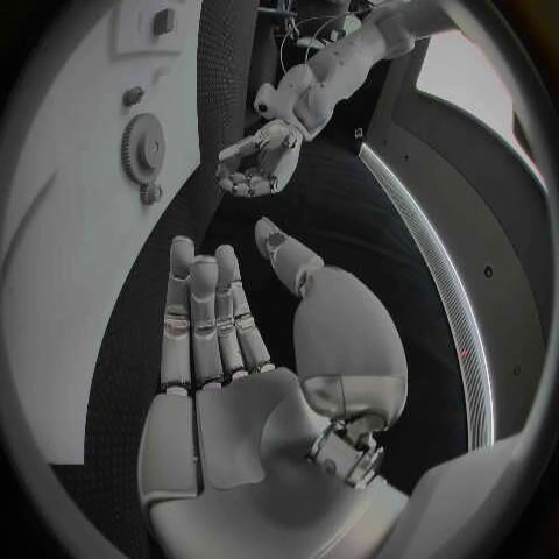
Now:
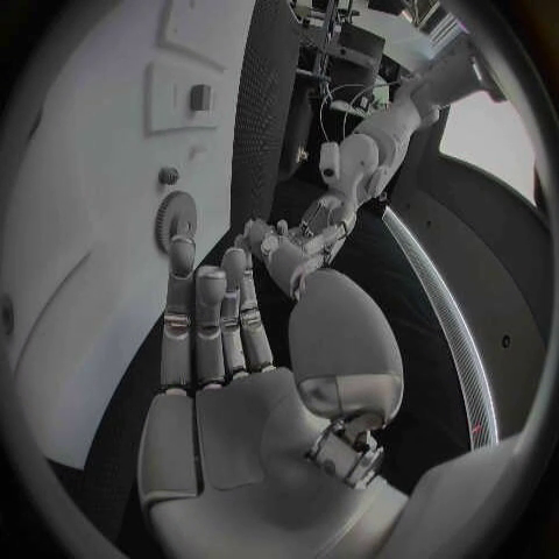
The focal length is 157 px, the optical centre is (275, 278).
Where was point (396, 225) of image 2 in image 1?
[373, 161]
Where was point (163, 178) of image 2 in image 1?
[128, 100]
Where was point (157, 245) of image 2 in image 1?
[125, 170]
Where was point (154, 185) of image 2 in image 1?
[119, 107]
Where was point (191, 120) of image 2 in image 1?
[155, 44]
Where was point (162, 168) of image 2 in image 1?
[127, 90]
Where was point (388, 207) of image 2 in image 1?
[364, 144]
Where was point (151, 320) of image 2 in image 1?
[127, 260]
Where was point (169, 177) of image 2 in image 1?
[134, 96]
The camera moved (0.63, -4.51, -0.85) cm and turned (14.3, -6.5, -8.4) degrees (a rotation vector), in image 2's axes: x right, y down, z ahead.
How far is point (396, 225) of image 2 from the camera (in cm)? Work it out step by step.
In image 1: (373, 161)
Lens distortion: too large to triangulate
Estimated depth ~ 184.1 cm
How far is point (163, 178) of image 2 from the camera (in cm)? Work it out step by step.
In image 1: (128, 100)
Lens distortion: too large to triangulate
Estimated depth ~ 11.5 cm
